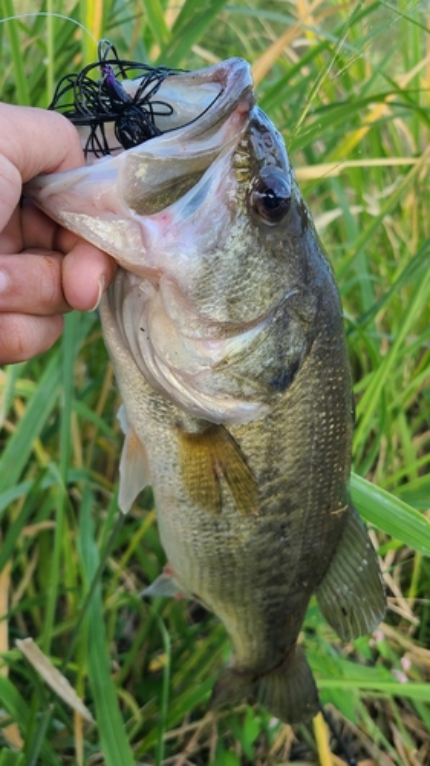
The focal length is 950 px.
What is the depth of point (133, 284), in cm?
39.2
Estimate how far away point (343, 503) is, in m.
0.462
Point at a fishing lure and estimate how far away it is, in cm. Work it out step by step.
Location: (114, 101)
Opposite edges: (51, 103), (167, 103)
Span in pixels = 167 - 51 = 116 px
True span ≈ 4.5 cm
Depth = focal length * true span / span in pixels = 950 * 4.5 / 116 = 36.9 cm
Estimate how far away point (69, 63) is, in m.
0.523
